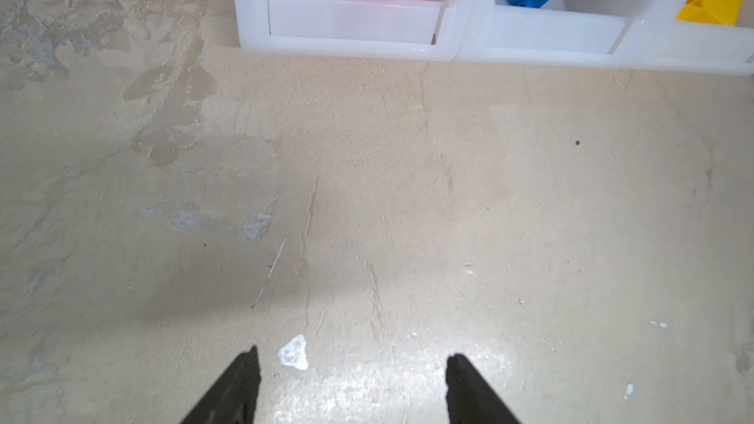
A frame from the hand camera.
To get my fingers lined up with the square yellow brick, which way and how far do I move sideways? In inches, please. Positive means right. 10.2
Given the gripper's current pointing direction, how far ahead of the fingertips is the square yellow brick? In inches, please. 7.6
